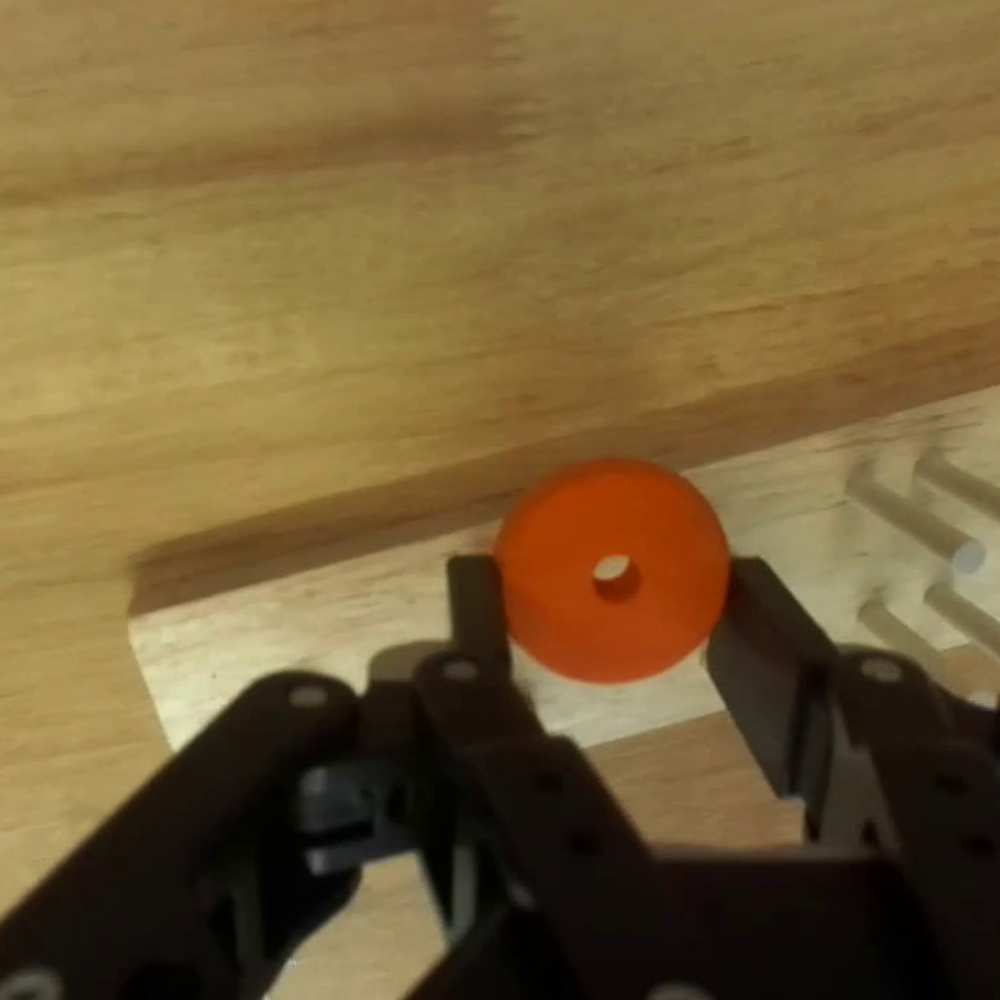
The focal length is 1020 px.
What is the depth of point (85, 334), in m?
0.180
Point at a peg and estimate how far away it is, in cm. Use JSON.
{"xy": [917, 521], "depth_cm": 18.2}
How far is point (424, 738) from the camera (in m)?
0.119
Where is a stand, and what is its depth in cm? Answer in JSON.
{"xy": [311, 620], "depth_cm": 19.4}
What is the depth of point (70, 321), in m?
0.179
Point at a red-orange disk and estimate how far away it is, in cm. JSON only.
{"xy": [610, 642], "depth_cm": 15.5}
